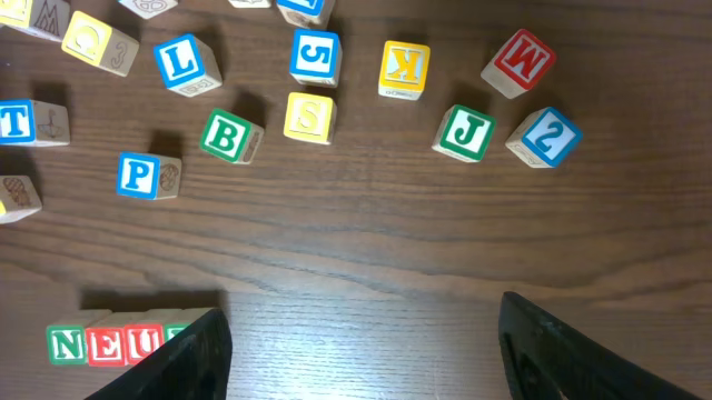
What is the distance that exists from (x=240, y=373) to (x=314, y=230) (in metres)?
0.13

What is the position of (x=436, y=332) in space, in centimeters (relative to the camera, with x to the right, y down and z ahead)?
(6.5, 10.5, 27.9)

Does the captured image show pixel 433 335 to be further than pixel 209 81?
Yes

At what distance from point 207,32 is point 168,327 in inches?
8.74

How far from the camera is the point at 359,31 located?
266 millimetres

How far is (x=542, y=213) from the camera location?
0.879ft

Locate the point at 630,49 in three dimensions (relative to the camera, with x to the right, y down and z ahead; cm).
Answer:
(19.9, -10.7, 25.6)

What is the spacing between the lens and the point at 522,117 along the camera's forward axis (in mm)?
264

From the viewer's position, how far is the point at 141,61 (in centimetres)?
27.8

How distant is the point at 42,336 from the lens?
300 mm

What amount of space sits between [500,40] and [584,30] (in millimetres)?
60

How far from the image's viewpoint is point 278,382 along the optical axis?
0.29m

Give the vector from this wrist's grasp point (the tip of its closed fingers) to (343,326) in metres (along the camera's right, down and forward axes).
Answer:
(-0.007, 0.066, 0.189)

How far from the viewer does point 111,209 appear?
28.8cm

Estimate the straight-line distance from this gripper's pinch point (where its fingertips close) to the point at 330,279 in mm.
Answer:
190

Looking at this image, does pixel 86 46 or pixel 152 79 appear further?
pixel 152 79

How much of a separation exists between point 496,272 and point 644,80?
0.17m

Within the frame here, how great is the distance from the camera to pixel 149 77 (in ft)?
0.91

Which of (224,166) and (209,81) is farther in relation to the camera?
(224,166)

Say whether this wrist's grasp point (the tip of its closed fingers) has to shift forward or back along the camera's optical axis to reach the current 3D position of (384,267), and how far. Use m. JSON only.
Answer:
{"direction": "forward", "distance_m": 0.183}

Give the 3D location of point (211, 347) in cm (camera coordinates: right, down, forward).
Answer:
(-3.3, 3.5, 8.5)

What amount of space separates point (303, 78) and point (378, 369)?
22.8cm

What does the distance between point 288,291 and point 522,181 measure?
0.646 ft

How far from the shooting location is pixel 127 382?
0.06m

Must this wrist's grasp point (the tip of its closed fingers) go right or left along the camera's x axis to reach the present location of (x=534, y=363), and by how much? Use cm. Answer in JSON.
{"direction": "right", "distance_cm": 3.9}
